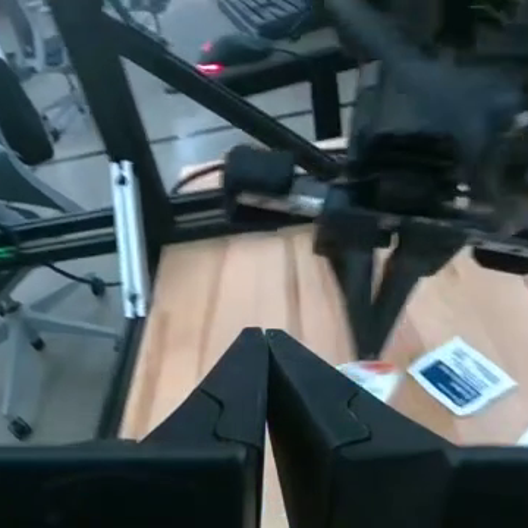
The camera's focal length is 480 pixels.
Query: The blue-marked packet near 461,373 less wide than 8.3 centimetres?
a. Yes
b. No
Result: a.
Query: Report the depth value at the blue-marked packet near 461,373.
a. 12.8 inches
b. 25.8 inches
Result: a.
